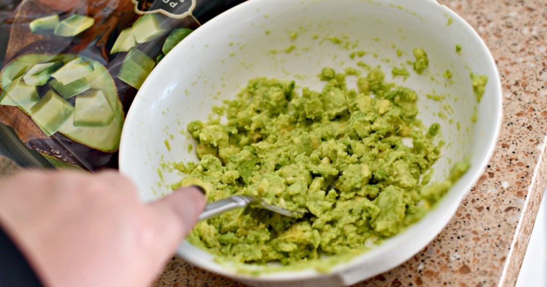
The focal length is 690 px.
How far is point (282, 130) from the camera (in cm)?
48.0
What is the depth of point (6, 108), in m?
0.426
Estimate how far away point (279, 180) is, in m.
0.426
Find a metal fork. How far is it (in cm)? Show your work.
Pixel: (242, 202)
Opposite edges: (206, 206), (302, 213)
Size in the image = √((302 - 206)² + (213 - 206)²) = 96 px
True size ≈ 5.5 cm
Depth = focal length × true size / size in the image = 690 × 5.5 / 96 = 39.5 cm
